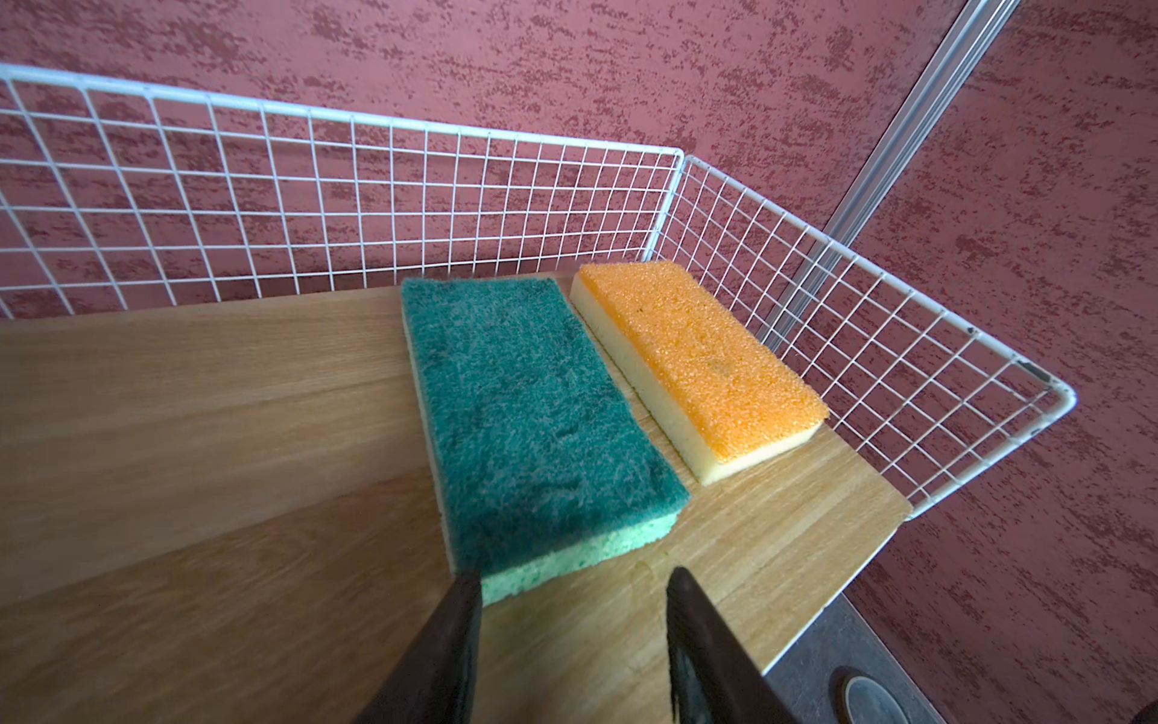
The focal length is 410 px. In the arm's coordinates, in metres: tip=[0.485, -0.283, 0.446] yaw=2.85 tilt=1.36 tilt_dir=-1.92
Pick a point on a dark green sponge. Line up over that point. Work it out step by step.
Dark green sponge: at (533, 414)
Where the gripper would land: (549, 633)
Offset right in the picture ~ -0.012 m
Offset up in the picture ~ 0.052 m
Picture right, in the arm's axes = (cos(yaw), sin(yaw)) = (cos(2.85), sin(2.85)) = (-0.958, 0.287)
Picture up, in the arm's axes = (-sin(yaw), cos(yaw)) = (-0.287, -0.958)
Move = offset right * picture right + offset up * picture up = -0.012 * (-0.958, 0.287) + 0.052 * (-0.287, -0.958) = (-0.003, -0.053) m
Target = tip + move = (0.485, -0.283) + (-0.003, -0.053) = (0.482, -0.336) m
Distance to move = sqrt((-0.003)**2 + (-0.053)**2) = 0.053 m
Lined up already (within 0.02 m)? 0.053 >= 0.02, so no
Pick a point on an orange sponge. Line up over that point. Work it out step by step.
Orange sponge: at (702, 364)
Where the gripper would land: (549, 633)
Offset right in the picture ~ 0.059 m
Offset up in the picture ~ 0.095 m
Picture right, in the arm's axes = (cos(yaw), sin(yaw)) = (cos(2.85), sin(2.85)) = (-0.958, 0.287)
Picture up, in the arm's axes = (-sin(yaw), cos(yaw)) = (-0.287, -0.958)
Move = offset right * picture right + offset up * picture up = 0.059 * (-0.958, 0.287) + 0.095 * (-0.287, -0.958) = (-0.084, -0.074) m
Target = tip + move = (0.485, -0.283) + (-0.084, -0.074) = (0.401, -0.357) m
Distance to move = sqrt((-0.084)**2 + (-0.074)**2) = 0.112 m
Lined up already (within 0.02 m)? 0.112 >= 0.02, so no
